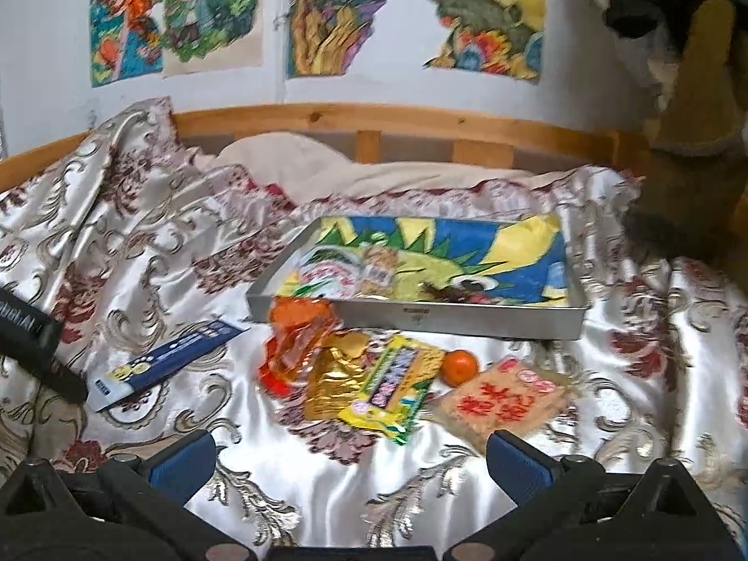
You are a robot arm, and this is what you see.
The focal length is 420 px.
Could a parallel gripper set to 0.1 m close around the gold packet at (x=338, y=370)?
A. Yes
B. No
A

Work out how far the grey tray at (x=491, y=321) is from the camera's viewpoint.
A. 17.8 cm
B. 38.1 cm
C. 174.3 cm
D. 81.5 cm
B

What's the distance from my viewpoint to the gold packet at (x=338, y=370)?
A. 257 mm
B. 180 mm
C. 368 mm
C

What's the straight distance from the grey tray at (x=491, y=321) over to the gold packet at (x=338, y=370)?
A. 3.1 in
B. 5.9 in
B

